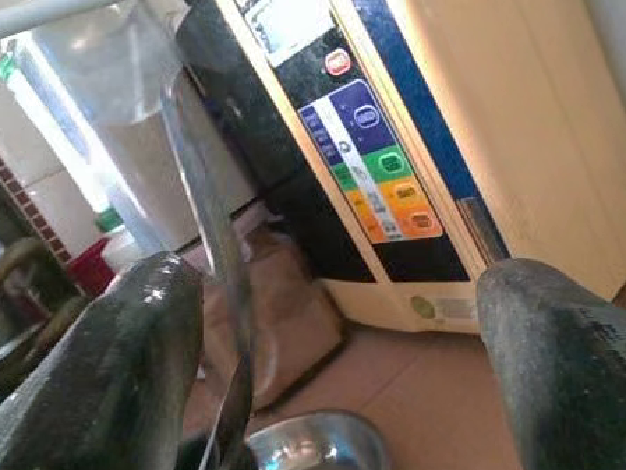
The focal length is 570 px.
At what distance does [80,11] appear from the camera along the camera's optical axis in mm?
305

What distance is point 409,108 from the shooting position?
28.8cm

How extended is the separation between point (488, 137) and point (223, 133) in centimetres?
25.3

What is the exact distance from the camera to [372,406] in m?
0.391

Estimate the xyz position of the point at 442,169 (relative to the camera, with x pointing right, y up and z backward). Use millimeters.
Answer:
(69, 35, -295)

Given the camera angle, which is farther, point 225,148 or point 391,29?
point 225,148

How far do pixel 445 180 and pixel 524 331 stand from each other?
0.742 ft

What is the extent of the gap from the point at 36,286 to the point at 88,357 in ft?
2.050

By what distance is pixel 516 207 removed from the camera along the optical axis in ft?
0.940

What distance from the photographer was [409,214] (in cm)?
33.2

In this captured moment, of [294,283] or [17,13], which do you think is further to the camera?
[294,283]

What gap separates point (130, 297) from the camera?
3.01 inches

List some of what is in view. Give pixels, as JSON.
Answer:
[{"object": "thin shiny handle", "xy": [240, 332]}]

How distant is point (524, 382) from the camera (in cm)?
7.9

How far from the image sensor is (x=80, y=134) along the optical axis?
17.59 inches

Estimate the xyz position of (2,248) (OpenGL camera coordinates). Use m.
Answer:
(-0.454, -0.021, -0.805)

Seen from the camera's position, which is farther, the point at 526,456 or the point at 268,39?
the point at 268,39

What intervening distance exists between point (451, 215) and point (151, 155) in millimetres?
248
